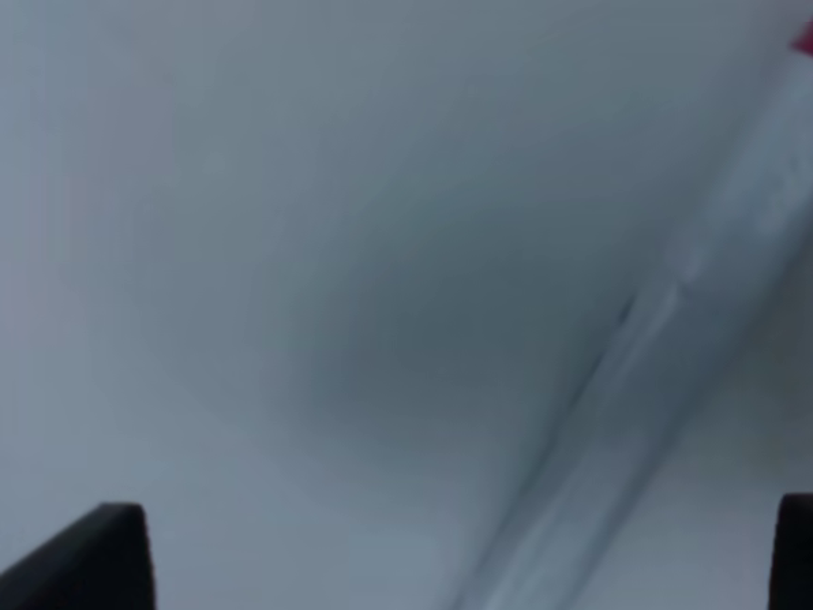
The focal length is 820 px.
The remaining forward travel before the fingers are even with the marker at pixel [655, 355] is 2.2 cm.
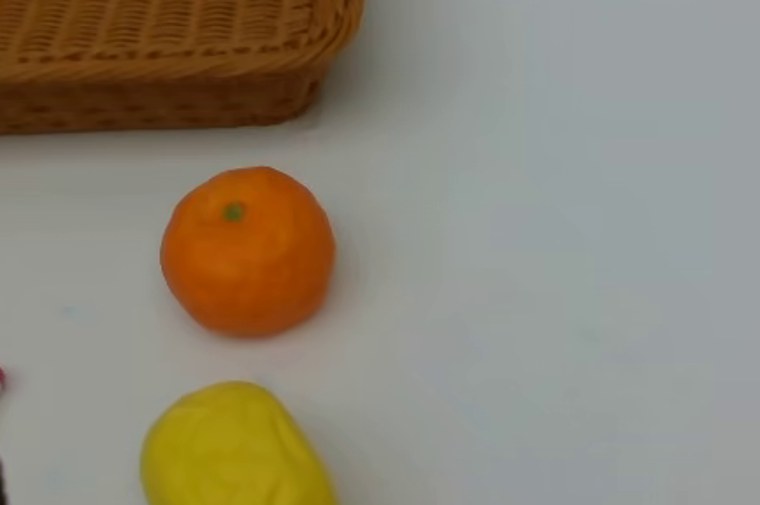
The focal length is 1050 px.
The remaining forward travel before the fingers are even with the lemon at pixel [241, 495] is 18.8 cm.
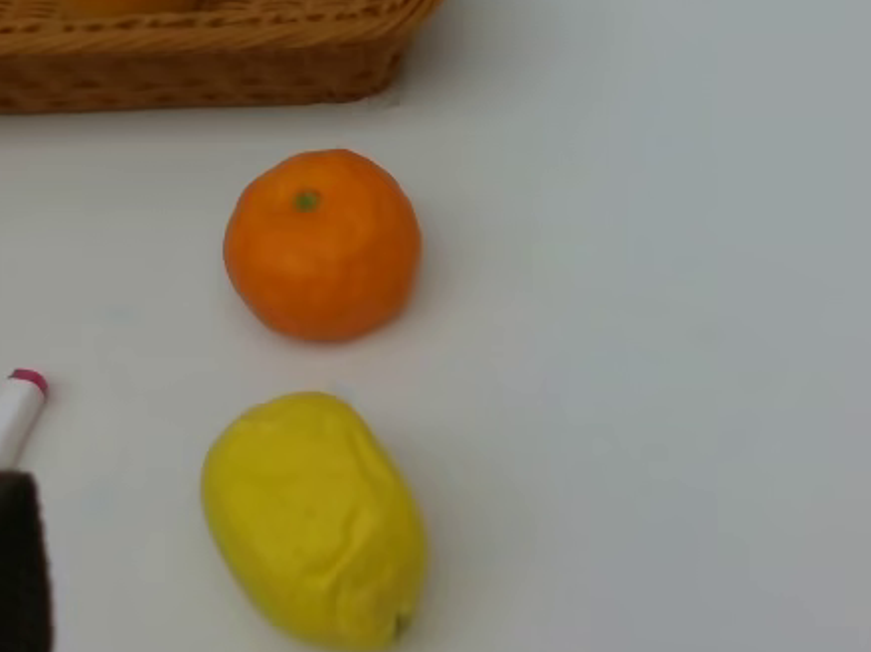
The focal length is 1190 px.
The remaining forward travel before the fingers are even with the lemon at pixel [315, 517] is 18.9 cm.
